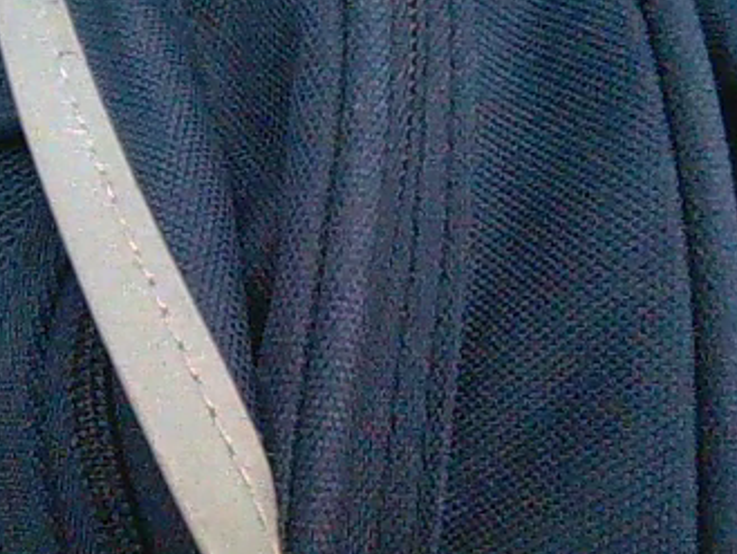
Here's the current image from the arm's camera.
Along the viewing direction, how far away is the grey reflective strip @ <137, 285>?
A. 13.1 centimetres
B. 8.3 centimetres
B
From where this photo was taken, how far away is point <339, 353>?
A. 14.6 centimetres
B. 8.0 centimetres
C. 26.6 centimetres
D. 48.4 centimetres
B
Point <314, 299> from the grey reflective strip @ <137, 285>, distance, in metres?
0.017 metres
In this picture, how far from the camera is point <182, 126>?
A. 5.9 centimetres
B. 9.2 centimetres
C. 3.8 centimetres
B
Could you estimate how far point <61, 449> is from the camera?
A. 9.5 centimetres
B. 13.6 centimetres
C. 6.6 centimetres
A
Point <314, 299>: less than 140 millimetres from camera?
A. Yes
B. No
A
